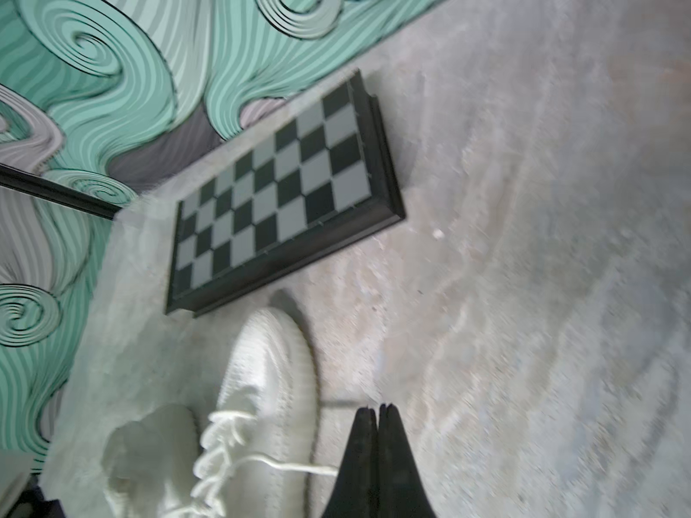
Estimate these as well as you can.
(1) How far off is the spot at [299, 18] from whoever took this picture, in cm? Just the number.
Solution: 37.5
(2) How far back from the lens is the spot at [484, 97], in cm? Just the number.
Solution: 23.8
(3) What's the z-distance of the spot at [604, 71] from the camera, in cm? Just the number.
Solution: 18.9
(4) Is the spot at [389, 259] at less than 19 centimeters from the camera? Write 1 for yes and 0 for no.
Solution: 0
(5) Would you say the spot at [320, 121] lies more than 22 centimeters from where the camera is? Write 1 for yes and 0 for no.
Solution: 1
